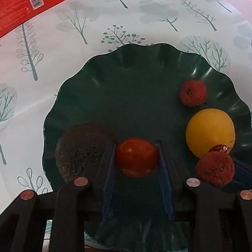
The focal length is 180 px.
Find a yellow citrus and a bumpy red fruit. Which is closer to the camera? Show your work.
Yellow citrus: pixel (210, 133), depth: about 15.6 cm
Bumpy red fruit: pixel (192, 92), depth: about 19.4 cm
Comparison: 15.6 < 19.4
Closer to the camera: yellow citrus
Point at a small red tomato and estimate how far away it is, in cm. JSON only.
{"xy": [137, 157], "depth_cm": 10.7}
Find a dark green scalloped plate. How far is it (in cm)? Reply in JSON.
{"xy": [129, 86], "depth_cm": 21.5}
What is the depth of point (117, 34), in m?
0.261
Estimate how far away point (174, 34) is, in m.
0.264
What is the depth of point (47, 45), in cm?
25.1
